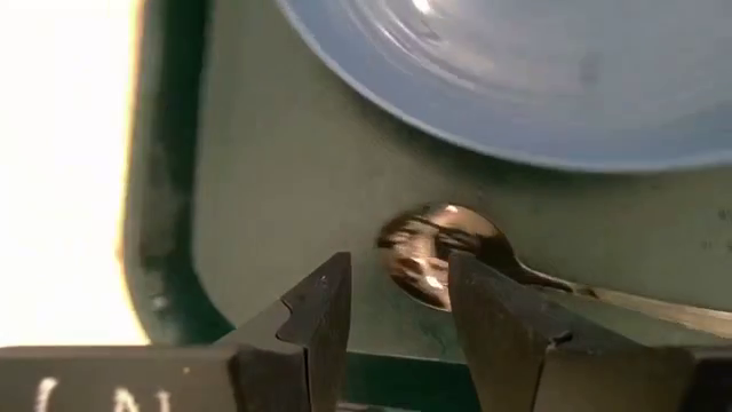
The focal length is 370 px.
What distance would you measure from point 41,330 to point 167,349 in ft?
0.776

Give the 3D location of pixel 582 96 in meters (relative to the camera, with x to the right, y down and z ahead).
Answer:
(0.085, -0.045, 0.147)

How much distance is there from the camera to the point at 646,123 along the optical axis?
14.1 cm

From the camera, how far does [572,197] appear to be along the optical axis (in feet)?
0.514

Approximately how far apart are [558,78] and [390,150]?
75mm

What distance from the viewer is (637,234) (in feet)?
0.501

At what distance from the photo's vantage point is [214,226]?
7.15 inches

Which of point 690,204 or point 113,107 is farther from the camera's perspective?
point 113,107

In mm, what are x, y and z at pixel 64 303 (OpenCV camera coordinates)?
(-167, 52, 200)

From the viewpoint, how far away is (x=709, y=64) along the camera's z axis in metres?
0.140

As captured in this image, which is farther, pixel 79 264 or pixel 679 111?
pixel 79 264

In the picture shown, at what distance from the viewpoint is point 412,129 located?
170 mm

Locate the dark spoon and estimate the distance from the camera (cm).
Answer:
(429,246), 15.2 cm

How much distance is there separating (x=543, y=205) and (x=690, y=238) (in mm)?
59

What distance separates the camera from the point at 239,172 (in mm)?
183

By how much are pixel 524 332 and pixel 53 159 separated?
25.6cm

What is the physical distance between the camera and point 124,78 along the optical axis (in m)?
0.204

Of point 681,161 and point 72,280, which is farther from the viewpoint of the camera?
point 72,280
